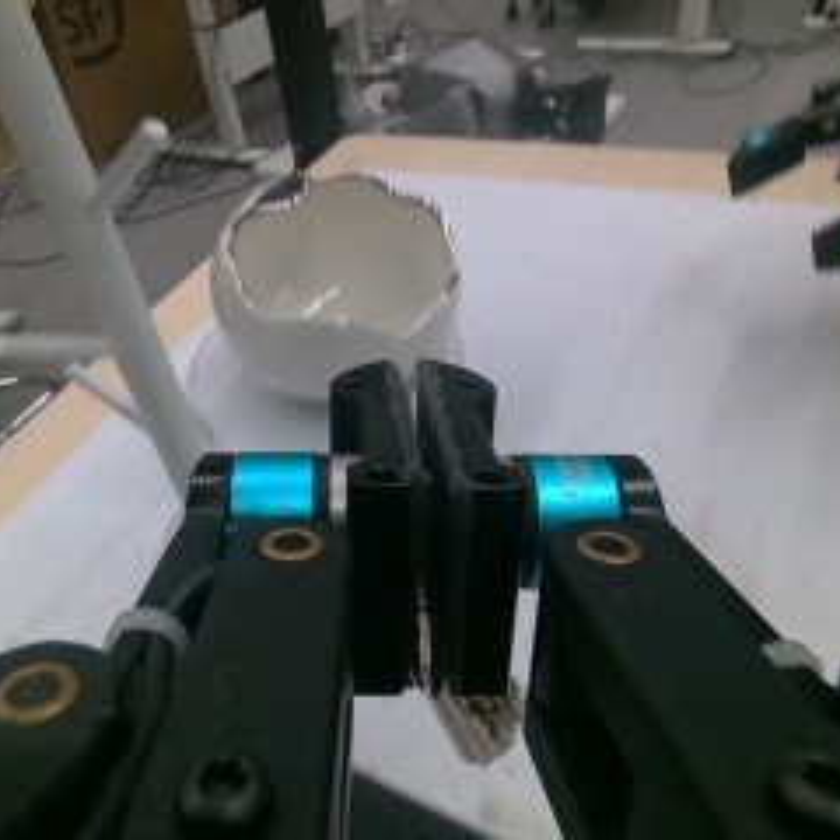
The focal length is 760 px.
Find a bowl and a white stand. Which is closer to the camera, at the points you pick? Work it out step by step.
Bowl: at (337, 253), depth ≈ 45.4 cm
White stand: at (113, 288), depth ≈ 26.0 cm
Compare the depths: 26.0 < 45.4
Answer: white stand
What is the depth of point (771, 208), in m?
0.536
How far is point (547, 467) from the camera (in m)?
0.090
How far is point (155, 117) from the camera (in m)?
2.661
